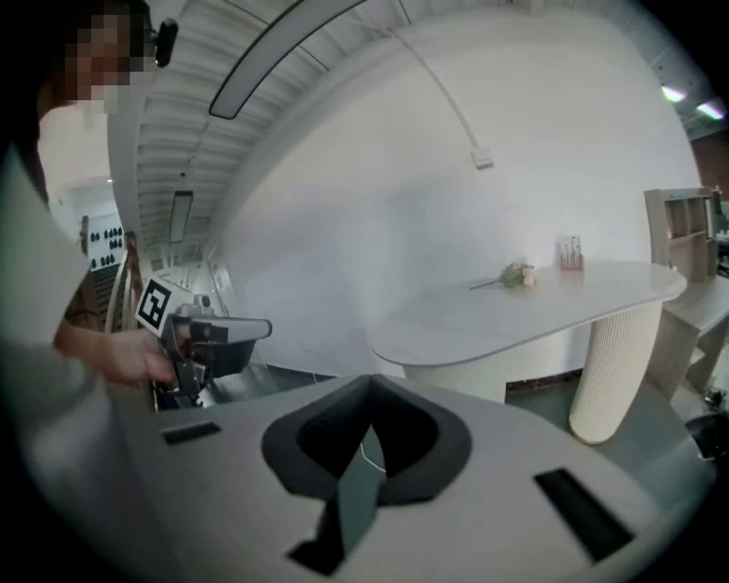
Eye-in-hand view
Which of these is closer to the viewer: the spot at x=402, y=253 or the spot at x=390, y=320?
Pretty sure it's the spot at x=390, y=320.
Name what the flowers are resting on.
the white table with rounded ends
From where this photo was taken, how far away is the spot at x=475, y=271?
I'd say 796 millimeters.
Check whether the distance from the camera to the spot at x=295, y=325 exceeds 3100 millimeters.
nope
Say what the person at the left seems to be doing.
The person is holding a hand-held gripper device, seemingly to record a demonstration.
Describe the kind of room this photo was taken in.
a white-walled indoor office or workshop
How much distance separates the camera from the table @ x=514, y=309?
Around 428 millimeters.
